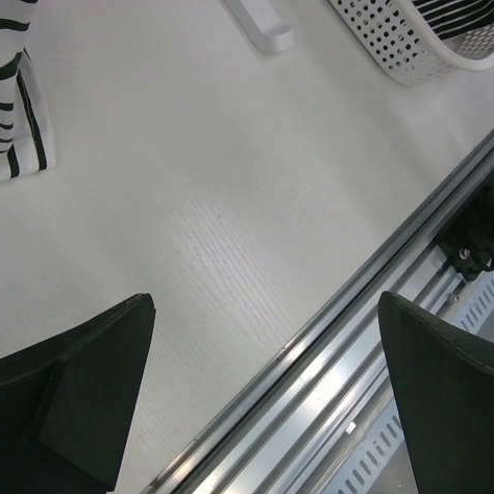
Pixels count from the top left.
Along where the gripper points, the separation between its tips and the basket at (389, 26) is 356 mm.
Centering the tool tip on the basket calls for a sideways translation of 124 mm right.
